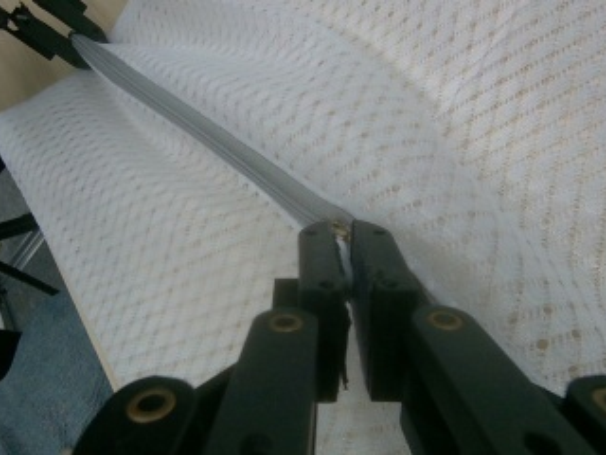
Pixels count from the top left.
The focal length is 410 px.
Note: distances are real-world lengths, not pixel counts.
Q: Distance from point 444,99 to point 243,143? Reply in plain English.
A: 7.9 centimeters
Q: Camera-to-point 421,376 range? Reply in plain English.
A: Depth: 6.8 centimeters.
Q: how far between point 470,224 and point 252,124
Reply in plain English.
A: About 9.2 centimeters.
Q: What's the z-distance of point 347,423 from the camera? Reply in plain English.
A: Depth: 10.9 centimeters.
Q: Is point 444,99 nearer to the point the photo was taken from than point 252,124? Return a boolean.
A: True
